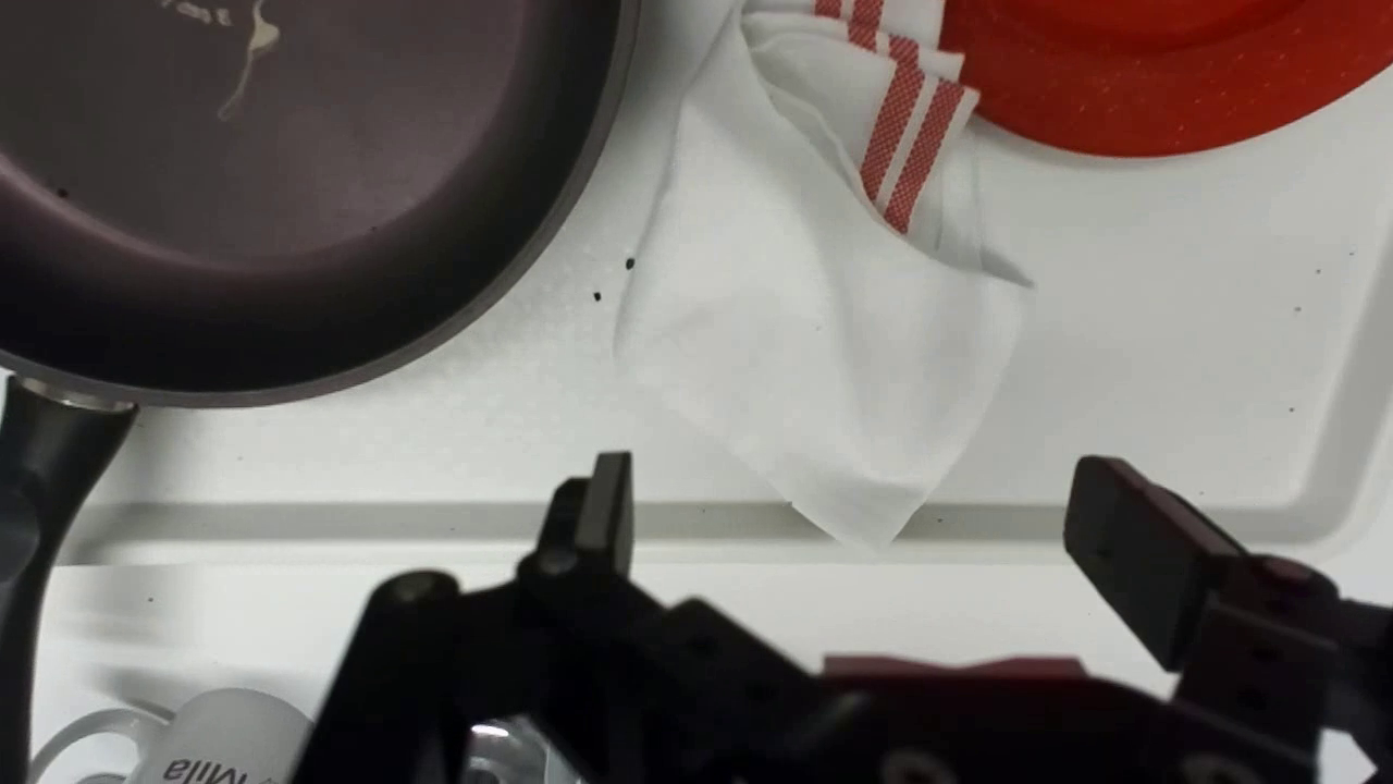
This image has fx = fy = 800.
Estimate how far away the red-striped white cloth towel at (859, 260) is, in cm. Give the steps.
Real size: about 14.3 cm
Opposite edges: (658, 200), (1025, 311)
Size in the image = sqrt((1025 - 658)^2 + (311 - 200)^2) = 383 px
Distance from the camera = focal length * real size / size in the image = 800 * 14.3 / 383 = 29.9 cm
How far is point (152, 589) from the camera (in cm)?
38.0
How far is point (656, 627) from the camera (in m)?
0.09
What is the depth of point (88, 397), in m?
0.30
